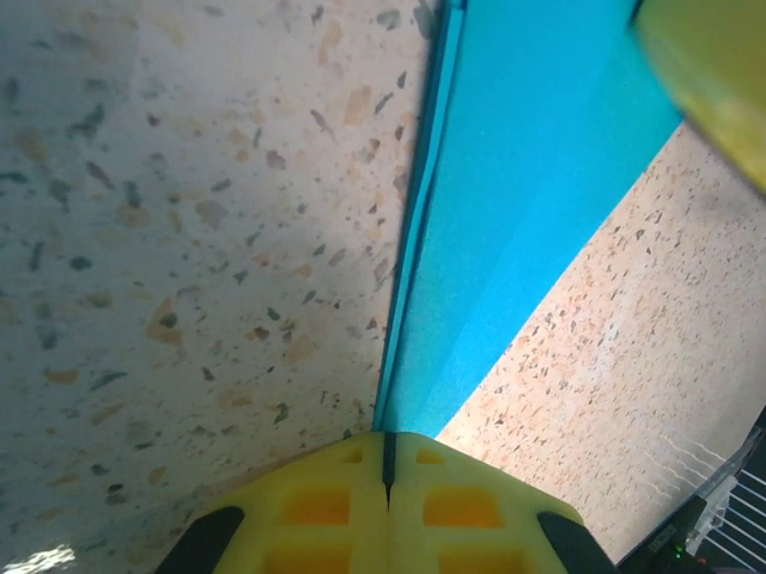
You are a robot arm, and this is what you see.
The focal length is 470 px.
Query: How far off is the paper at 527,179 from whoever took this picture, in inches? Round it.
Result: 3
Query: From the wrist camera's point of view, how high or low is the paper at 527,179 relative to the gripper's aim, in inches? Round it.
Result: 2 up
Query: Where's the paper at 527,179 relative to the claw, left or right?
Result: right
